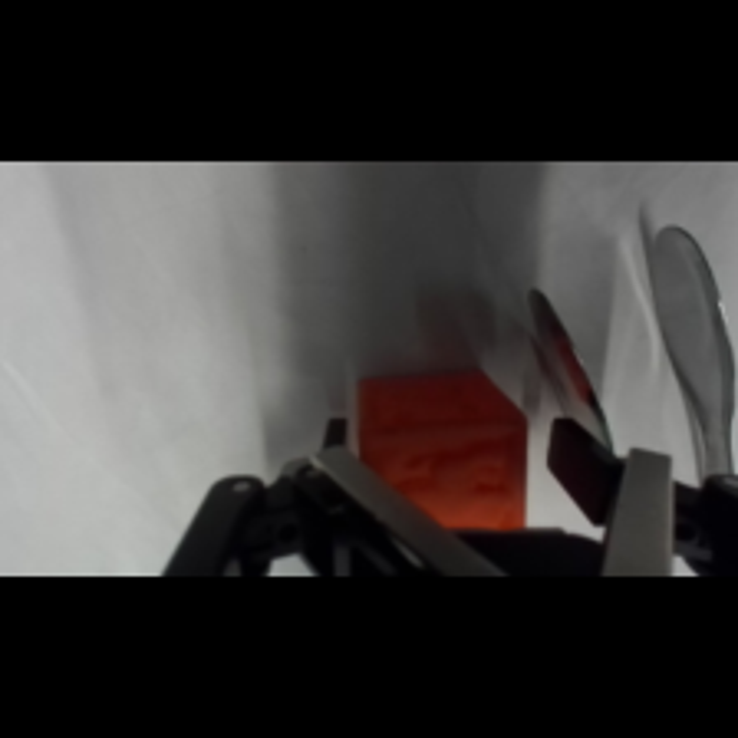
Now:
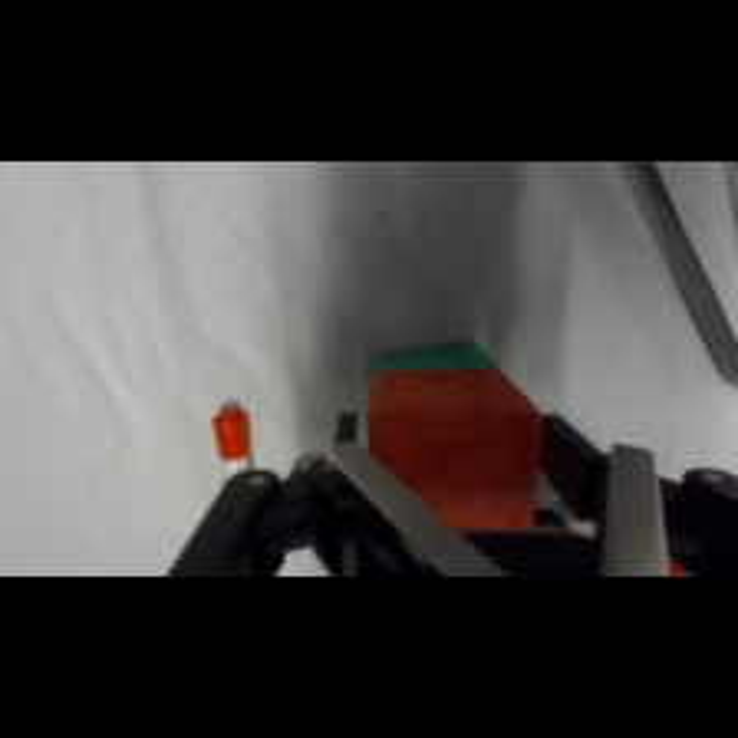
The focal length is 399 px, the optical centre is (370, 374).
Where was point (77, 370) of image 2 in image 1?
out of view
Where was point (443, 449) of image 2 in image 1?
moved
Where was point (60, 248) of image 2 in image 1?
out of view
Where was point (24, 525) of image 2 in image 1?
out of view
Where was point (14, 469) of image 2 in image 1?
out of view
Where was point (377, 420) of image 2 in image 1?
moved
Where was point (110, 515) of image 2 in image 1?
out of view
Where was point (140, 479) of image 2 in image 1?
out of view
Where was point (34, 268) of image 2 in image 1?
out of view
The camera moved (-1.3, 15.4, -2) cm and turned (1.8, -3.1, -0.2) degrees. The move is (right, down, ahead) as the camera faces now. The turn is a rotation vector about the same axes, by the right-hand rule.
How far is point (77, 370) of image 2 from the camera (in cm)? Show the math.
Match in image 1: out of view, so can't triangulate
Depth ≈ 23.2 cm
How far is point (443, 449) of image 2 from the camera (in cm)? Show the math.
Match in image 1: it moved, so can't triangulate
Depth ≈ 13.1 cm
